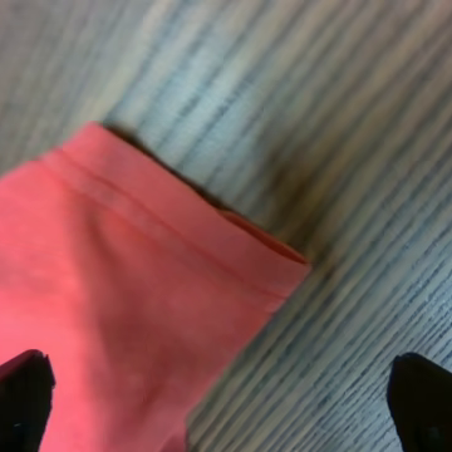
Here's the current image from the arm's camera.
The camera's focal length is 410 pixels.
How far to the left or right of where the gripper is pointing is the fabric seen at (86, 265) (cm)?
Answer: 4.4 centimeters left
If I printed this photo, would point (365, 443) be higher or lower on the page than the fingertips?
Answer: lower
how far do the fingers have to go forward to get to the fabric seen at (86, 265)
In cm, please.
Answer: 4.2 centimeters
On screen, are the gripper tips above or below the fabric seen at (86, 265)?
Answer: below
